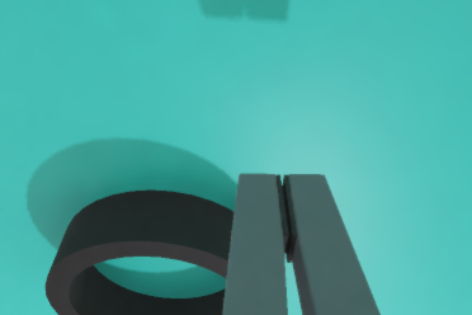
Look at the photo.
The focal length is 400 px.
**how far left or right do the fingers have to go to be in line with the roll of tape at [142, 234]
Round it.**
0.04 metres to the left.

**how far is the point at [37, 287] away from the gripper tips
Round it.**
0.17 metres.

